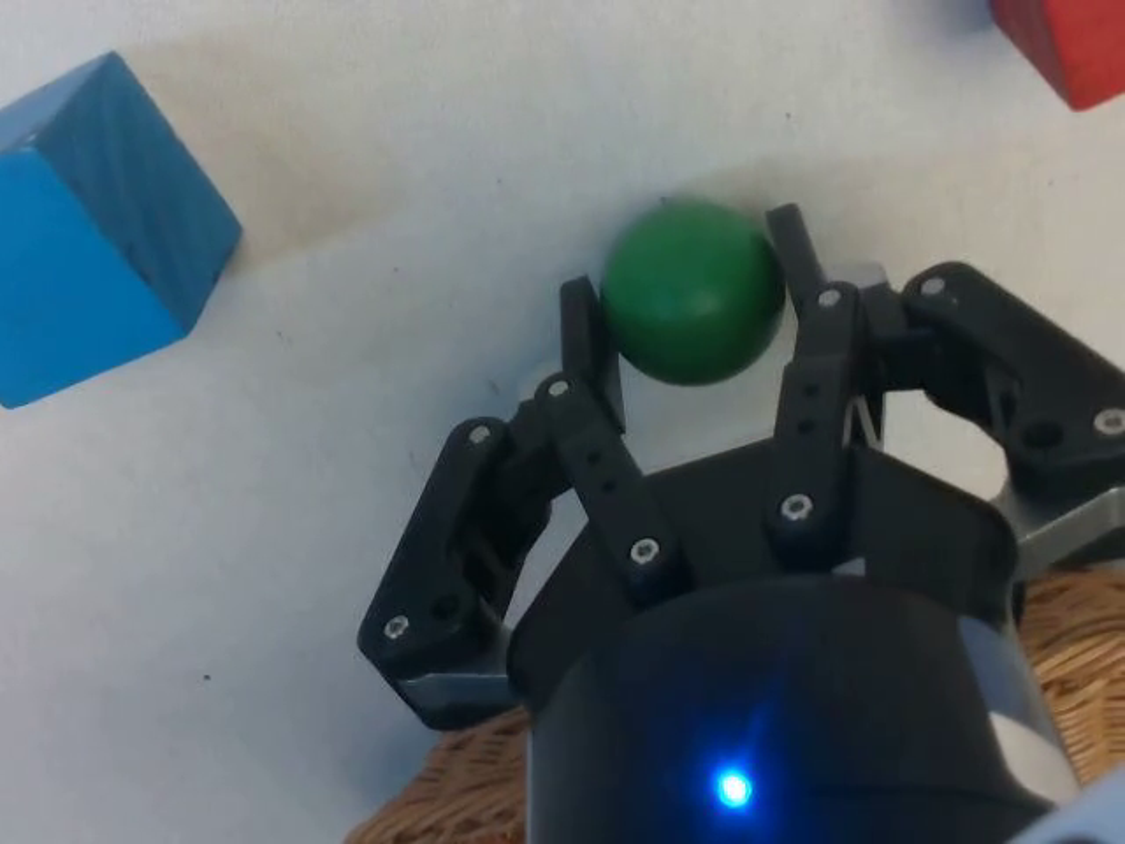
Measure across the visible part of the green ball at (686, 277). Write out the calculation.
Actual size ≈ 4.1 cm
Opposite edges: (659, 209), (726, 376)
Apparent size = √((726 - 659)² + (376 - 209)²) = 180 px
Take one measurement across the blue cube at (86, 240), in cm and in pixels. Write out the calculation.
Actual size ≈ 6.2 cm
Opposite edges: (22, 99), (138, 353)
Apparent size = √((138 - 22)² + (353 - 99)²) = 279 px
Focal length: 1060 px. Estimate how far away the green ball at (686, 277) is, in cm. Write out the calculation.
Depth = focal length · actual size / apparent size = 1060 · 4.1 / 180 = 24.1 cm
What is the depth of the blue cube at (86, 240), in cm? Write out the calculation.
Depth = focal length · actual size / apparent size = 1060 · 6.2 / 279 = 23.6 cm
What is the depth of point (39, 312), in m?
0.221
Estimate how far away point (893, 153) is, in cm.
25.0
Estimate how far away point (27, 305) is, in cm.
22.0
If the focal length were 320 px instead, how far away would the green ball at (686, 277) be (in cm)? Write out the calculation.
Depth = focal length · actual size / apparent size = 320 · 4.1 / 180 = 7.3 cm
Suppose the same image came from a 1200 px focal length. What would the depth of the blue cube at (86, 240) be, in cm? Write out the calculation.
Depth = focal length · actual size / apparent size = 1200 · 6.2 / 279 = 26.7 cm
